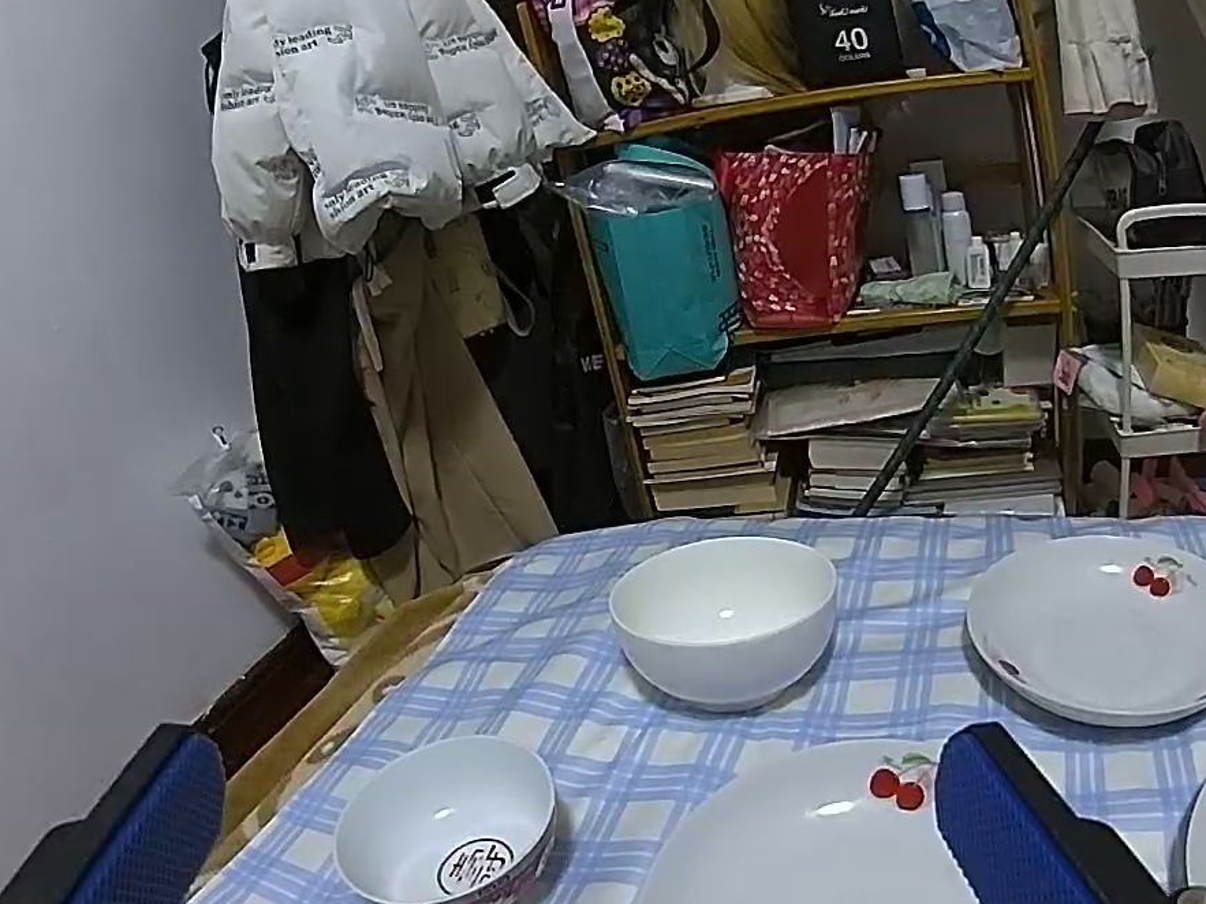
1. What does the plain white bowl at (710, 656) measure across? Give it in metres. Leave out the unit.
0.130
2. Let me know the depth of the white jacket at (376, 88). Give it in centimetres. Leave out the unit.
84.8
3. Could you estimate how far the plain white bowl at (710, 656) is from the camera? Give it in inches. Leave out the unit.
17.1
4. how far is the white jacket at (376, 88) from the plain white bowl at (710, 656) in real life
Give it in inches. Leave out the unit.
29.0
